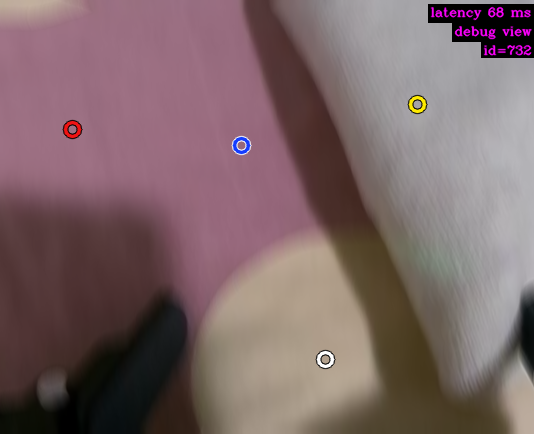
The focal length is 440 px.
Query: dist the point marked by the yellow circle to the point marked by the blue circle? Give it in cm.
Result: 6.3
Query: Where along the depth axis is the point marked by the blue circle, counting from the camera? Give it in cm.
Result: 15.5
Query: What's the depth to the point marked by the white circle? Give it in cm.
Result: 11.6
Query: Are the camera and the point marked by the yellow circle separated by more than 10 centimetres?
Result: Yes.
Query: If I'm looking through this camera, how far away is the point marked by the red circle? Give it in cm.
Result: 15.1
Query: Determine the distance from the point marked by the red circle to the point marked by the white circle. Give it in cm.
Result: 11.9
